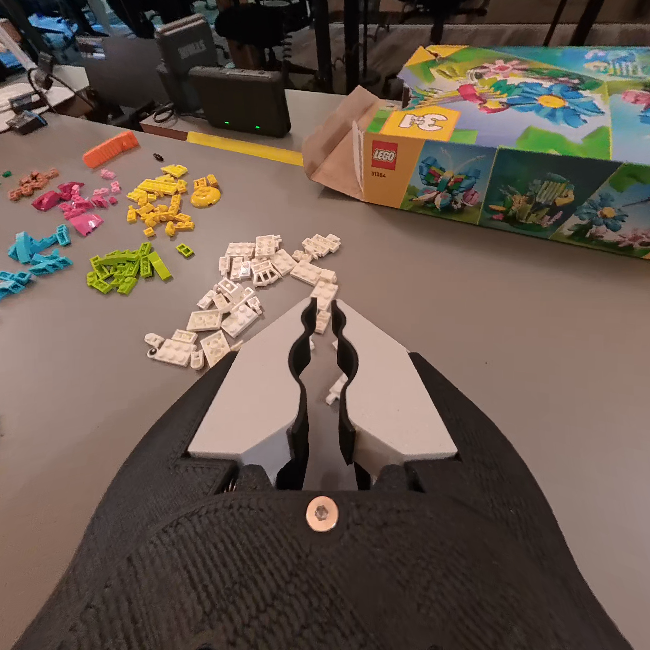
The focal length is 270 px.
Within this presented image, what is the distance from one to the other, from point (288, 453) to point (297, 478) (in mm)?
85

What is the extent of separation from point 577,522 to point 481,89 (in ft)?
0.956

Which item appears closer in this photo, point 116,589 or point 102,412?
point 116,589

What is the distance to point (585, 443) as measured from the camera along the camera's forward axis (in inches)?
5.45

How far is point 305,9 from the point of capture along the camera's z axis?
1.677m

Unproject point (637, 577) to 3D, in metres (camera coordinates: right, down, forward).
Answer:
(0.128, 0.104, 0.112)

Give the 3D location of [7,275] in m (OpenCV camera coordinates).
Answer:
(-0.283, -0.045, 0.243)

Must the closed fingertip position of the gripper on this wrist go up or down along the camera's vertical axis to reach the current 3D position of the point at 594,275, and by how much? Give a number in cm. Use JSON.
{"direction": "up", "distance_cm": 2.1}

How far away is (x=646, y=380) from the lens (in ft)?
0.495

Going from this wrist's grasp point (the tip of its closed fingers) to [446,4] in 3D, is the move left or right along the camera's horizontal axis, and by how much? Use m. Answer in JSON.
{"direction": "right", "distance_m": 0.603}

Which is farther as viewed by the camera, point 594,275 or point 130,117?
point 130,117

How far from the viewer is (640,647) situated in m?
0.102

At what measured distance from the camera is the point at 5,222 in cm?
30.4

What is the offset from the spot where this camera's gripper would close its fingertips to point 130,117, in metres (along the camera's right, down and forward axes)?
(-0.306, -0.314, 0.277)

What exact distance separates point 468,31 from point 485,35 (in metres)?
0.162

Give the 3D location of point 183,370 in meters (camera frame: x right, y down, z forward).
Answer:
(-0.096, 0.031, 0.184)

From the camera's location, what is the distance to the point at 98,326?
8.33 inches

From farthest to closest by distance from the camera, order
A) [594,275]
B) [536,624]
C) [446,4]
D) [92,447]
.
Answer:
[446,4] > [594,275] > [92,447] > [536,624]

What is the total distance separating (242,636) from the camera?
0.123ft

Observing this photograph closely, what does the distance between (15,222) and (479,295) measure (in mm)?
473

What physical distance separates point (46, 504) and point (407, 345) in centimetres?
22.4

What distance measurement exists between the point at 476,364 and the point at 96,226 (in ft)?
1.206

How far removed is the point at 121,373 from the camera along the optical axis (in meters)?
0.188

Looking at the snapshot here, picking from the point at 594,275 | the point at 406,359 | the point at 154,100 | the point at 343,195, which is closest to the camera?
the point at 406,359

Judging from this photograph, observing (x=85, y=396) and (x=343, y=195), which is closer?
(x=85, y=396)

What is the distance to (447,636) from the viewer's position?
38 millimetres

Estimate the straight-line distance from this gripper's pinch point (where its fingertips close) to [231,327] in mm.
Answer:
78
